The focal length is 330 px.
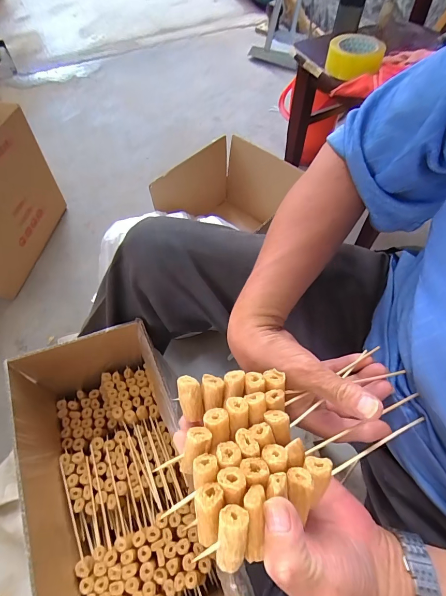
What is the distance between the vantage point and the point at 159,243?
15.12 inches

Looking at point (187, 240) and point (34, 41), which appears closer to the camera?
point (187, 240)

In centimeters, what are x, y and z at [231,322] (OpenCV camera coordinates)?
(0.8, 2.4, 31.5)

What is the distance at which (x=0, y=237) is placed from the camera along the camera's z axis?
2.570 feet

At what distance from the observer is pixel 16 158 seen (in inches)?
30.20

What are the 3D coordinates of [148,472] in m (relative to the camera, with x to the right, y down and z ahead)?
(-0.116, 0.271, 0.512)

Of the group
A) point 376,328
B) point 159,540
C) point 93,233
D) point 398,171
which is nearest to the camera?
point 398,171

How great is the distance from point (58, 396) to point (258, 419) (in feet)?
1.590

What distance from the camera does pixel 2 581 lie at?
0.574 meters

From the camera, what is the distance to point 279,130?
1.415 metres

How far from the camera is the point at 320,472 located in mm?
213

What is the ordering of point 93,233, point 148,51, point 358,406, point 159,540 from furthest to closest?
point 148,51 → point 93,233 → point 159,540 → point 358,406

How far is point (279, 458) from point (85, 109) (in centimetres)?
148.0

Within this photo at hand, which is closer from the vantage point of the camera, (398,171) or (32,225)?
(398,171)

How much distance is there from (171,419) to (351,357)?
0.801ft

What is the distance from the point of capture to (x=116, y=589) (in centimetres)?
42.3

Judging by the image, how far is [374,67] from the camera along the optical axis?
73.8cm

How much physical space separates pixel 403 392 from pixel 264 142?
1.248 meters

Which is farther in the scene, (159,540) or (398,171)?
(159,540)

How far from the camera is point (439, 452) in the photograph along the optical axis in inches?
11.35

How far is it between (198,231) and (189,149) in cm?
116.4

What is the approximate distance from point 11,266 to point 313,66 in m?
0.896

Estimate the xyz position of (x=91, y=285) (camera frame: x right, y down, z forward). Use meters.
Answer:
(-0.359, -0.033, 0.901)
